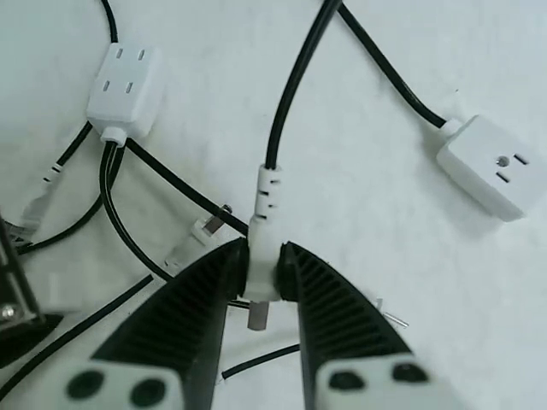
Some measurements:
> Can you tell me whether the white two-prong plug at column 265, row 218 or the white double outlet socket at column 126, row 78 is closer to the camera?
the white two-prong plug
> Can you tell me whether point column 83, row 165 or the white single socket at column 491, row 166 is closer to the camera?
the white single socket at column 491, row 166
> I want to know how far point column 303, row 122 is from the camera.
208 mm
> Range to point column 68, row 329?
203 mm
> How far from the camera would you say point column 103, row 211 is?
209 mm
